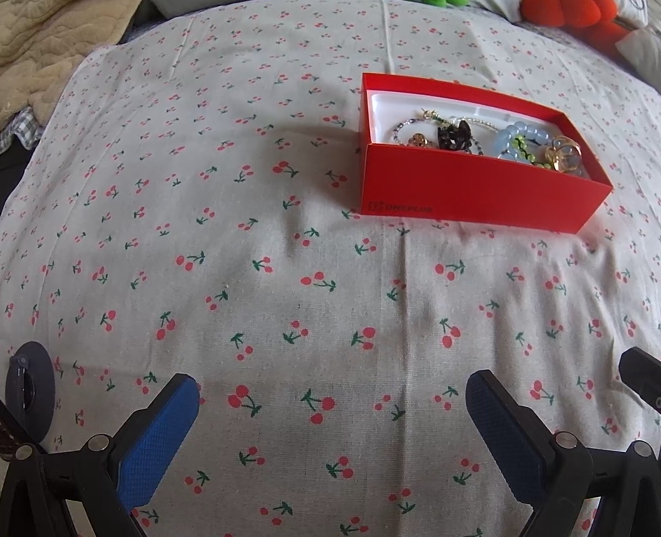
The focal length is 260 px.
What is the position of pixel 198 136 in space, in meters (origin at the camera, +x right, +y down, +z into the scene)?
(-0.119, -0.119, 0.249)

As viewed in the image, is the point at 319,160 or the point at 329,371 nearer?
the point at 329,371

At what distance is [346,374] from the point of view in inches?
5.82

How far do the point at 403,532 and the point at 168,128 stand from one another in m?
0.364

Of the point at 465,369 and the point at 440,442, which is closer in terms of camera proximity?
the point at 440,442

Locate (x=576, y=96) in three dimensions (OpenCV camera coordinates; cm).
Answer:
(36.5, -26.1, 30.9)

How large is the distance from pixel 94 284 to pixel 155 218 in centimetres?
6.7

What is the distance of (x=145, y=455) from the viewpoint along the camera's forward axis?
64 mm

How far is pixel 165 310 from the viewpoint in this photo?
0.167m

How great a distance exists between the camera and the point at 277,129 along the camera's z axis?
0.795 feet

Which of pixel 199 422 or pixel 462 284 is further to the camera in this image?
pixel 462 284

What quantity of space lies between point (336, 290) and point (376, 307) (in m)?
0.024

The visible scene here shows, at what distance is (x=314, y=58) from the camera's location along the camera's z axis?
1.040 ft

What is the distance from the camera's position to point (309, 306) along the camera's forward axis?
167 millimetres

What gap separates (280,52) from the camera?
0.332m

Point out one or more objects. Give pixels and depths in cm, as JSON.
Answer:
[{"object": "red box", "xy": [475, 196], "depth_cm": 17.8}]

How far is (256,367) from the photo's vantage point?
0.494 feet

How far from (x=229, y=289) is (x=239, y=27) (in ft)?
1.371
